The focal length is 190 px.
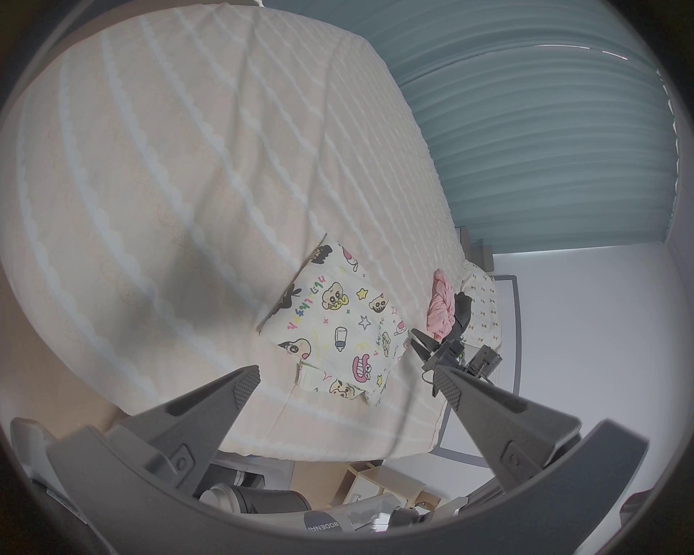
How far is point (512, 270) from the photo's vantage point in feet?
4.553

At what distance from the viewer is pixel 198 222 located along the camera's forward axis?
16.4 centimetres

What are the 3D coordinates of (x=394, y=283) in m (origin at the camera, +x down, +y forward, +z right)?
(0.016, 0.478, 0.124)

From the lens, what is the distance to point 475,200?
128.4cm

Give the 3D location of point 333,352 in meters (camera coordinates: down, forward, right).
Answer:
(0.107, 0.260, -0.019)

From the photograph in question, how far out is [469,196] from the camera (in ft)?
4.203

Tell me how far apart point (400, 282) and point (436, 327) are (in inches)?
11.33

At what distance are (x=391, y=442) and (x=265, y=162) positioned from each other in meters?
0.763

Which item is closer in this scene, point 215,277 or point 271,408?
point 215,277

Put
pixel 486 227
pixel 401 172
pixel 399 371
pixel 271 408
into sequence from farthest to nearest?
pixel 486 227 > pixel 401 172 > pixel 399 371 > pixel 271 408

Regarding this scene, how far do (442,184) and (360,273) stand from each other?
1.441m

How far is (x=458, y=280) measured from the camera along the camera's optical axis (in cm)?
111.7

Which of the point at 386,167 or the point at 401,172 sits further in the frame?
the point at 401,172

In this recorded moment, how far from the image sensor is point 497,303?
4.182 ft

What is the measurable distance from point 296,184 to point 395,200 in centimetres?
34.9

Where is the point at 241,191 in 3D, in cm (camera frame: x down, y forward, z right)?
(-10.6, 20.0, -13.0)

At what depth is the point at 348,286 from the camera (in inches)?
11.28

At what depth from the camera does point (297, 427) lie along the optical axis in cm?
23.8

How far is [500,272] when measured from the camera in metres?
1.453

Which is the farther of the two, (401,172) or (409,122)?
(409,122)

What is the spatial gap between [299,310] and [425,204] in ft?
2.462

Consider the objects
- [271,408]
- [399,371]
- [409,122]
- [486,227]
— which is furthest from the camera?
[486,227]

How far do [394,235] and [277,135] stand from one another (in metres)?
0.366
